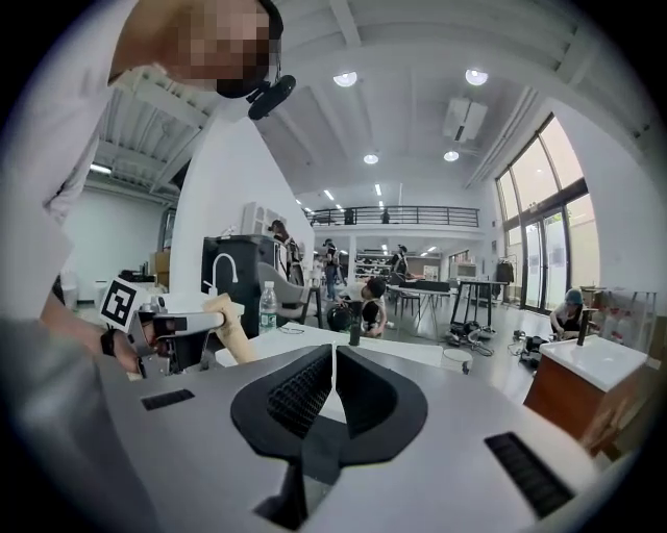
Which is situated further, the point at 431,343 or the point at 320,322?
the point at 431,343

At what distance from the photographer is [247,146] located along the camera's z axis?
7.421 ft

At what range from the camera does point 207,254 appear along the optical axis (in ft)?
4.630

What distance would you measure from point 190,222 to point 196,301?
2.378ft

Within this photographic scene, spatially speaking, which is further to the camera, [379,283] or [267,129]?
[267,129]

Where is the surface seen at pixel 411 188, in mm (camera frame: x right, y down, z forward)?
(3165, -3283, 5768)

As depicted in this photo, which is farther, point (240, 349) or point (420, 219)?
point (420, 219)

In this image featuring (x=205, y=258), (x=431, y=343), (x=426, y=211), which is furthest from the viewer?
(x=426, y=211)

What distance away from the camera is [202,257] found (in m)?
1.376

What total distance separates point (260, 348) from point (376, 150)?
6.820 m

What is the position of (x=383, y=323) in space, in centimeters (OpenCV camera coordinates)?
(55.2, 63.4, 170.8)

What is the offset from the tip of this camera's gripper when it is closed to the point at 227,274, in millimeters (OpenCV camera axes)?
(-988, 6, 1197)

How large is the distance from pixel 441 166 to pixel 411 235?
3.033 meters

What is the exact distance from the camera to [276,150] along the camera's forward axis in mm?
5176

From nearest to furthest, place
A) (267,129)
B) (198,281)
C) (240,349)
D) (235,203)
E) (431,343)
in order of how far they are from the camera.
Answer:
(240,349), (198,281), (431,343), (235,203), (267,129)

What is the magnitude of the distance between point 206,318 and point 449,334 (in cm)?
224.2

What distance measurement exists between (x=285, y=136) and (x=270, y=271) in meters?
6.159

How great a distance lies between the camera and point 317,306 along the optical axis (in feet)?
3.859

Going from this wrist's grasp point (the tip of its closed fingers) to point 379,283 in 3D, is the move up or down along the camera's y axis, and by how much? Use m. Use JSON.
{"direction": "down", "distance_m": 0.109}

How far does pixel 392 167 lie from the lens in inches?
215.94

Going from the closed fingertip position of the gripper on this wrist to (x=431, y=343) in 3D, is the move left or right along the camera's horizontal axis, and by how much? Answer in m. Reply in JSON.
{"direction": "right", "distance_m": 1.154}

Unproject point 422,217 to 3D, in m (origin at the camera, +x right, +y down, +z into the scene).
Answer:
(3.424, -1.989, 5.533)

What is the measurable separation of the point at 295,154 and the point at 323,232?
11.307ft

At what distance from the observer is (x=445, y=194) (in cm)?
534.3

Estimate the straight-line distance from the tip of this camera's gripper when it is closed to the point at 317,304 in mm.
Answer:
1096

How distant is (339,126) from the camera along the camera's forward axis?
14.145ft

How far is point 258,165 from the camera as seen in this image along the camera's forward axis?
2630 millimetres
